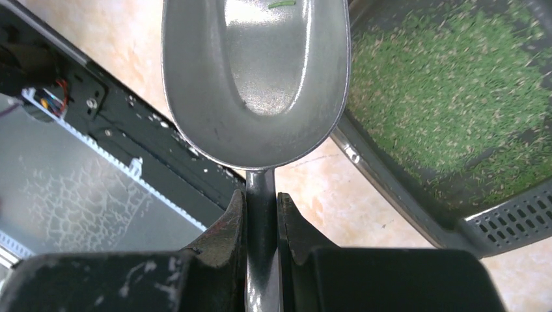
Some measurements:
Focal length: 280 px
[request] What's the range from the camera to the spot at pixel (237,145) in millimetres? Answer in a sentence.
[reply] The camera sees the spot at pixel (237,145) at a depth of 131 millimetres.
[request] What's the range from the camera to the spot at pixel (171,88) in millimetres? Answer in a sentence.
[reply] The camera sees the spot at pixel (171,88) at a depth of 125 millimetres.
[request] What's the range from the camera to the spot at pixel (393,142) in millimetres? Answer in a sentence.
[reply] The camera sees the spot at pixel (393,142) at a depth of 376 millimetres.
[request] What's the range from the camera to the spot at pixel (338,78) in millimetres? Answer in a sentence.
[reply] The camera sees the spot at pixel (338,78) at a depth of 126 millimetres.
